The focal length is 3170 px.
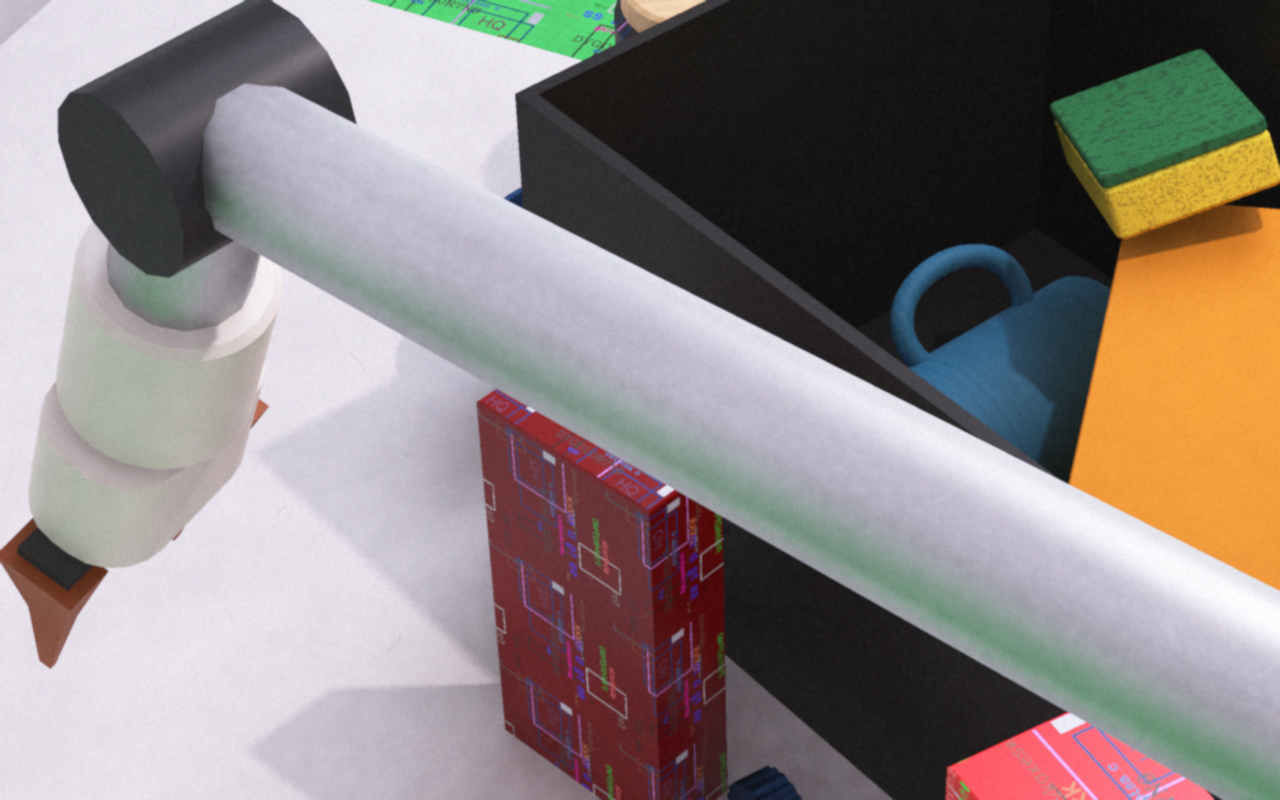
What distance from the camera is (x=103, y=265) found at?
3.257ft

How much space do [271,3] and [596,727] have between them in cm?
39.7

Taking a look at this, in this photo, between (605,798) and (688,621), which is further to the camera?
(605,798)

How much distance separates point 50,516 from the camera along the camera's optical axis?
106.6 cm

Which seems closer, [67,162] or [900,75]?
[67,162]

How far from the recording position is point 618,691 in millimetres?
1211

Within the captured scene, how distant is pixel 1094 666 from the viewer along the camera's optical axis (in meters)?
0.695

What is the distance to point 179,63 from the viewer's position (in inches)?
36.19

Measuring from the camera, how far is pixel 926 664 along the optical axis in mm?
1193

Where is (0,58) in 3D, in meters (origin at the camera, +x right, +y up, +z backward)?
(-0.335, 0.179, -1.663)

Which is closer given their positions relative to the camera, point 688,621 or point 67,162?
point 67,162

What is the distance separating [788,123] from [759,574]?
21.2 centimetres

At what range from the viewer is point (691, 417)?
0.778 meters

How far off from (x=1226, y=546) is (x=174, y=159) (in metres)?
0.432

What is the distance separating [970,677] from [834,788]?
0.389 feet

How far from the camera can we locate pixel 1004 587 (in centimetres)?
71.2

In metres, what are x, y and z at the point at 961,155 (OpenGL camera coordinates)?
(0.148, 0.112, -1.456)
